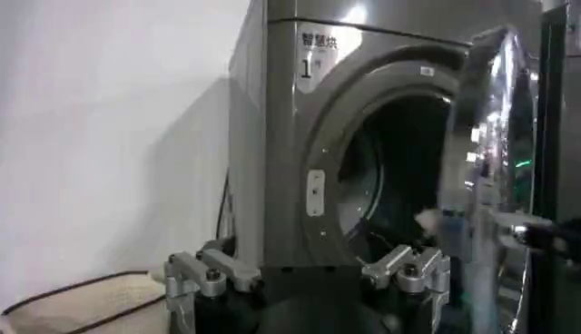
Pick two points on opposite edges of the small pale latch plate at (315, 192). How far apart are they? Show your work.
Real size: about 8.6 cm
Opposite edges: (315, 216), (316, 170)
Size in pixels = sqrt((316 - 315)^2 + (216 - 170)^2) = 46 px
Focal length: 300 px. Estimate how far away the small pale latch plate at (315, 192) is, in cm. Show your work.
Distance = focal length * real size / size in pixels = 300 * 8.6 / 46 = 56.1 cm
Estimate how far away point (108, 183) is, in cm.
105.3
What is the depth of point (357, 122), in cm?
58.8
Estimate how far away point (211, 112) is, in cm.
117.8
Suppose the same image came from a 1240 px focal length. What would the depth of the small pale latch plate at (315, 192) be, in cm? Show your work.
Distance = focal length * real size / size in pixels = 1240 * 8.6 / 46 = 231.8 cm
